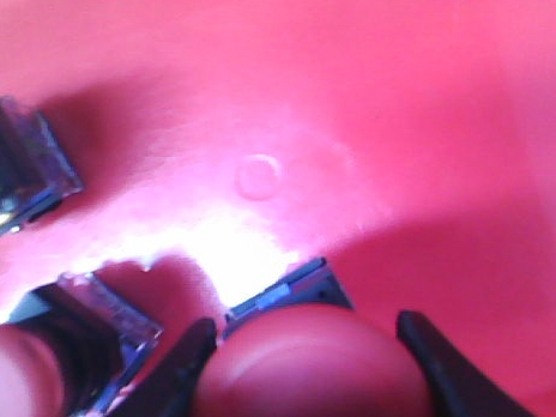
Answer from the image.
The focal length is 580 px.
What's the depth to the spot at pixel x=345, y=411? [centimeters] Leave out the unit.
8.1
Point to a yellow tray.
not in view
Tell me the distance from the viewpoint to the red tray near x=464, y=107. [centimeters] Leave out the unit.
19.4
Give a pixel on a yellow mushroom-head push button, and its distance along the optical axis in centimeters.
yellow mushroom-head push button not found
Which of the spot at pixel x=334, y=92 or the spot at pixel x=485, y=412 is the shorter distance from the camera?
spot at pixel x=485, y=412
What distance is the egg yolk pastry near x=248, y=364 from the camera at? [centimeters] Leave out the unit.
egg yolk pastry not visible
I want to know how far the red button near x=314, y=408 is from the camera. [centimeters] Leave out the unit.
8.1
